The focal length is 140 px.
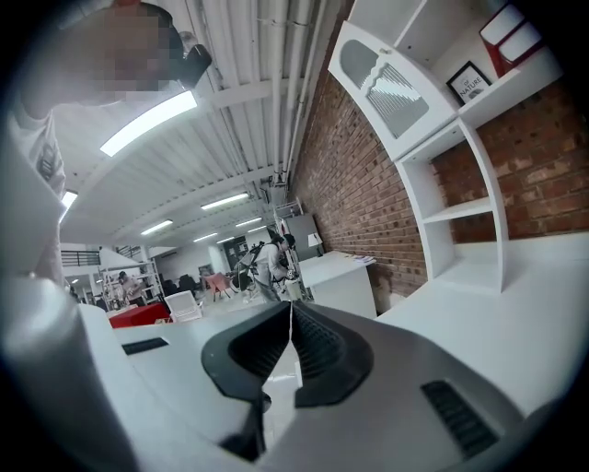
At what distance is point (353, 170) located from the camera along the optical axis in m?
1.14

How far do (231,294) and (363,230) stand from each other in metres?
4.27

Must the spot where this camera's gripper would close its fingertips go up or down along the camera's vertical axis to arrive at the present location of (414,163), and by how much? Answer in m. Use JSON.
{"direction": "up", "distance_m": 0.344}

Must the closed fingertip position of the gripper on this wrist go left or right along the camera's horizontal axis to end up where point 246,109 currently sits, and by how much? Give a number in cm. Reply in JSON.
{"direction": "left", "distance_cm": 66.5}

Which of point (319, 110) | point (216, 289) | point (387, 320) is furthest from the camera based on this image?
point (216, 289)

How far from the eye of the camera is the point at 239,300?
340.4cm

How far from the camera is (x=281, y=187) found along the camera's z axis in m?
3.57

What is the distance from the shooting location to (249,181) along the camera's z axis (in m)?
3.00

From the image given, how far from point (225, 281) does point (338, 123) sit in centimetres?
449.2

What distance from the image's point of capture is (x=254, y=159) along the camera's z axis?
2598mm

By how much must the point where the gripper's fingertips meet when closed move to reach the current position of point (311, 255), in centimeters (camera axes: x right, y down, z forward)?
(27.9, 33.7, 228.8)

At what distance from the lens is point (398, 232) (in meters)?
0.88

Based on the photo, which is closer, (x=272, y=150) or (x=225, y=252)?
(x=272, y=150)

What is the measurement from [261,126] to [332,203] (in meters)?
1.65

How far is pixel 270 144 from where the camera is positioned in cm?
232.0

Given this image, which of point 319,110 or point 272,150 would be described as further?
point 272,150

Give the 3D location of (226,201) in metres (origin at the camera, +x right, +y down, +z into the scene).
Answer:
(-1.659, -0.771, 3.081)

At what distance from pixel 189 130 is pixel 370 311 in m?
3.00

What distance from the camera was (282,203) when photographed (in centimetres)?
424.5

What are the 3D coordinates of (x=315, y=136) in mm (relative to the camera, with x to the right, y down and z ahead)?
(245, -1232, 1552)

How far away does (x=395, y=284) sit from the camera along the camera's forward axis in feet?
3.35

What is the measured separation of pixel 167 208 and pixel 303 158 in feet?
10.95

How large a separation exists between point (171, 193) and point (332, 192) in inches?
133.47

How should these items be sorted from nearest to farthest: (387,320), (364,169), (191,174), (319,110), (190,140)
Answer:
(387,320) < (364,169) < (319,110) < (190,140) < (191,174)

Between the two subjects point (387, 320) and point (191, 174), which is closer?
point (387, 320)

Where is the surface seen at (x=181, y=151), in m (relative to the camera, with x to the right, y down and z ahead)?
(-1.807, -1.296, 1.631)

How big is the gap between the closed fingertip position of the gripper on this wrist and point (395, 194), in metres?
1.03
